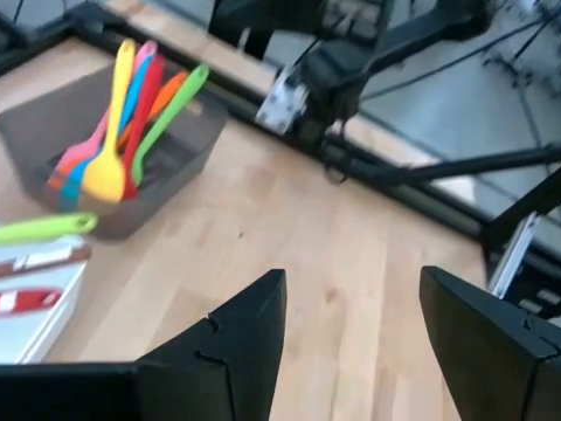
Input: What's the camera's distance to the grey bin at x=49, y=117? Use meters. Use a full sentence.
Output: The grey bin at x=49, y=117 appears at a camera distance of 0.397 m.
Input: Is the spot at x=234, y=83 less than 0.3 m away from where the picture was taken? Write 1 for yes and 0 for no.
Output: 0
